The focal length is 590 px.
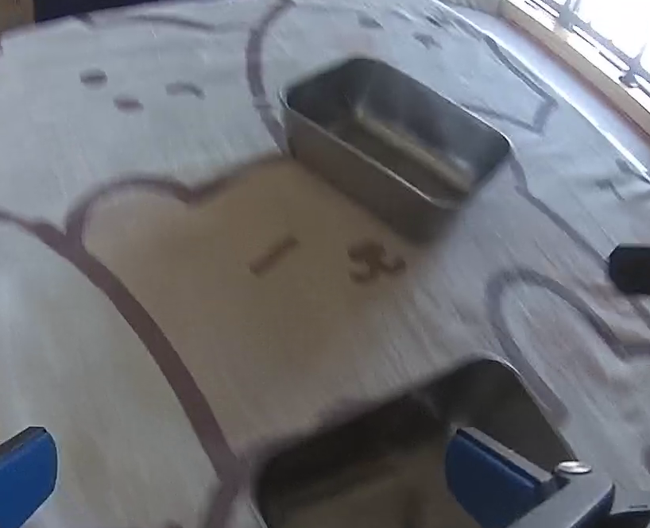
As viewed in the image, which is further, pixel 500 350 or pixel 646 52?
pixel 646 52

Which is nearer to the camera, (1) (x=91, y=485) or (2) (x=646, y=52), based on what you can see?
(1) (x=91, y=485)

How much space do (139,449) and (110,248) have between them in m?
0.12

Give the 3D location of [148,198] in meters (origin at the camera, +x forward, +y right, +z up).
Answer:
(0.341, -0.104, 0.039)

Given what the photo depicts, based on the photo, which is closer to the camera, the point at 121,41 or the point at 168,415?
the point at 168,415

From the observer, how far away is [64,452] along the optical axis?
233mm

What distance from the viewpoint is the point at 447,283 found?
1.137 feet

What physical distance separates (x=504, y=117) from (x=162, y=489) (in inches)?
16.05

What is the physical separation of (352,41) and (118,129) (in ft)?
0.80

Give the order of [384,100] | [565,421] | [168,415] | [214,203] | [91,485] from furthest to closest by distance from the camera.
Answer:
[384,100] > [214,203] > [565,421] > [168,415] > [91,485]

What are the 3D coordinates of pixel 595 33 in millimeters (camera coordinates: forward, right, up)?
(2365, 1254, 1047)

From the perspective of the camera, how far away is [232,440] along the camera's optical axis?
0.26 metres

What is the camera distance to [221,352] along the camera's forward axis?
11.23 inches

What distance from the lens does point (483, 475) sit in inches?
4.78

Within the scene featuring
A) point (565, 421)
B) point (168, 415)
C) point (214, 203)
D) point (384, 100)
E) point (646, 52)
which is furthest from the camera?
point (646, 52)

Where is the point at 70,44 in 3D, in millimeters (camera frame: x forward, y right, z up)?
(435, -205, 185)

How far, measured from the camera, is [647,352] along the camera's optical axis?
348mm

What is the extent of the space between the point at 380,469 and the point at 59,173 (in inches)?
10.05

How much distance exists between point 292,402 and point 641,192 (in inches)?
14.72

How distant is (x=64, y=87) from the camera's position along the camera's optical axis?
15.64 inches

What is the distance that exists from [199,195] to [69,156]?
0.300ft

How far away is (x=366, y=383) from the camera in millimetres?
291

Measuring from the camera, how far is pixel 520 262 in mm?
374
